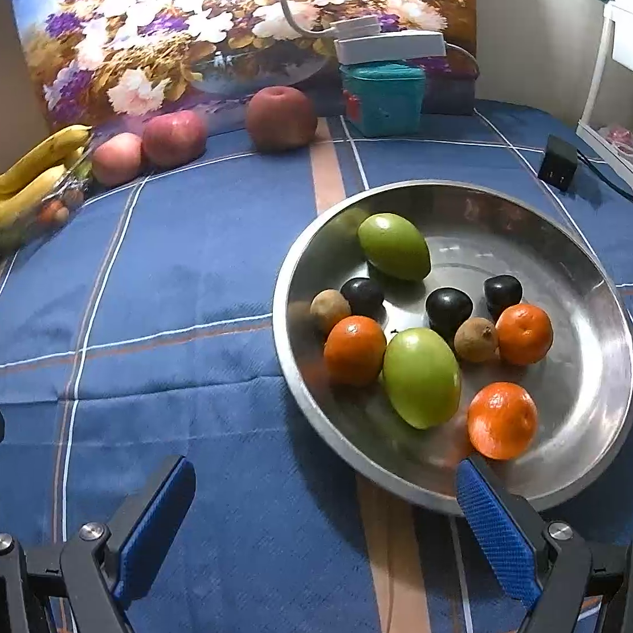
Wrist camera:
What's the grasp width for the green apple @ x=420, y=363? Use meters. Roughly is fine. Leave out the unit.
0.04
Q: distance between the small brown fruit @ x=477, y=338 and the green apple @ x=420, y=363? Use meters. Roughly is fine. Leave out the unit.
0.05
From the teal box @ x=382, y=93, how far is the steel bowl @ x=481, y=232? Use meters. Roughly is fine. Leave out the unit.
0.19
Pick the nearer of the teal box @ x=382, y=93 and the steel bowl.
steel bowl
